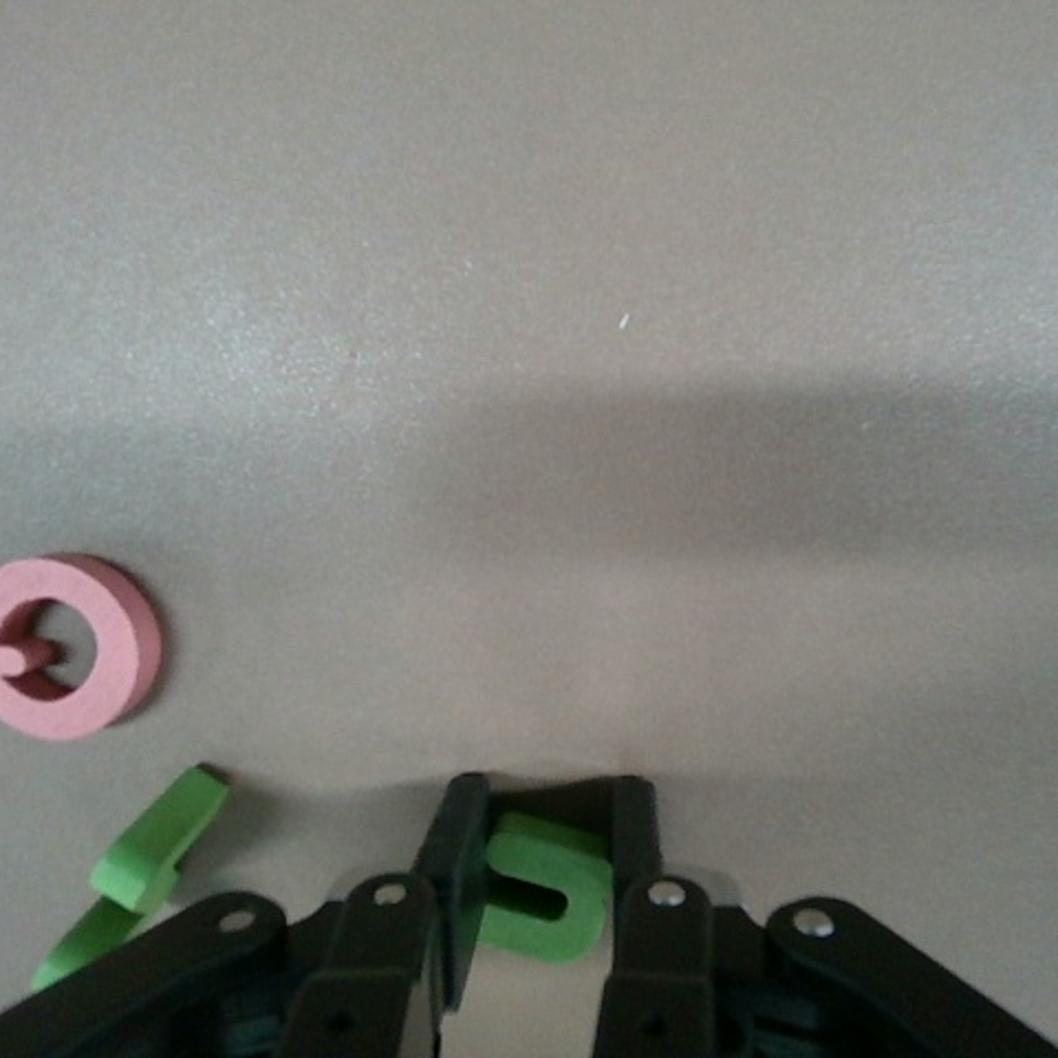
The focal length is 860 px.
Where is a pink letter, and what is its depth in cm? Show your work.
Location: (56, 646)
Edges: (0, 720), (105, 560)
Size in the image = sqrt((105 - 0)^2 + (720 - 560)^2) = 191 px
True size ≈ 3.4 cm
Depth = focal length * true size / size in the image = 860 * 3.4 / 191 = 15.3 cm
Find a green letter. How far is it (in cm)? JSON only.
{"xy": [549, 893], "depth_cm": 15.5}
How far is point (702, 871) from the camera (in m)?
0.161
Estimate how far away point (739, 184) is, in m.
0.143
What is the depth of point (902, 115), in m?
0.142
